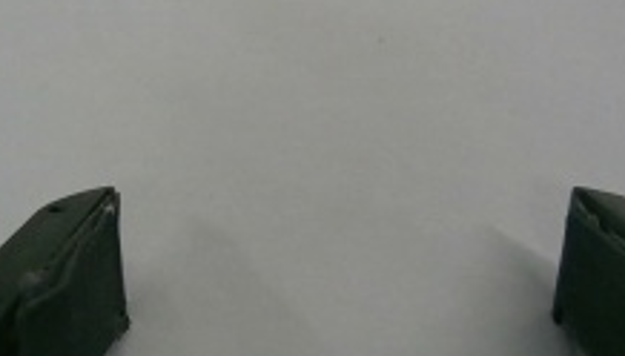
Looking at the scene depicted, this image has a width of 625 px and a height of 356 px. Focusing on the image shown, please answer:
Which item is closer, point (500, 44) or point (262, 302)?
point (262, 302)

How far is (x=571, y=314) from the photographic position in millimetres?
97

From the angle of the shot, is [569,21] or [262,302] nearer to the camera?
[262,302]

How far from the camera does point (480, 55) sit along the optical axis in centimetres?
13.4

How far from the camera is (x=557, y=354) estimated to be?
0.337 ft

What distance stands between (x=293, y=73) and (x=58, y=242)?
0.070 meters

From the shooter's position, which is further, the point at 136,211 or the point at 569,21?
the point at 569,21

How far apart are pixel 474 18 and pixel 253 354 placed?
0.287 ft

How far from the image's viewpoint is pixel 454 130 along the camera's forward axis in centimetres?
12.4

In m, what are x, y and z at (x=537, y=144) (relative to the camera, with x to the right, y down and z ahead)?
(0.044, -0.006, 0.123)

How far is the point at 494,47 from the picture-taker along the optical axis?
0.136m

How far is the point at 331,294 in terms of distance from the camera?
0.106m

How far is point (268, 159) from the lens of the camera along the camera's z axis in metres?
0.119

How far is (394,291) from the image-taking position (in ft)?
0.351

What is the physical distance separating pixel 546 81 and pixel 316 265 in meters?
0.064

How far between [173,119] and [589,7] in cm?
9.6

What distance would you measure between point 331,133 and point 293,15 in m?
0.032

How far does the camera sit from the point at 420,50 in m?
0.134

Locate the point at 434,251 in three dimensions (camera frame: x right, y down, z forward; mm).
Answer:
(21, 13, 111)

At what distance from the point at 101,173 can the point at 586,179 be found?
9.2cm

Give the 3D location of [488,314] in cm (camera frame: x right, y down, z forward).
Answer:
(3.0, 2.3, 10.5)
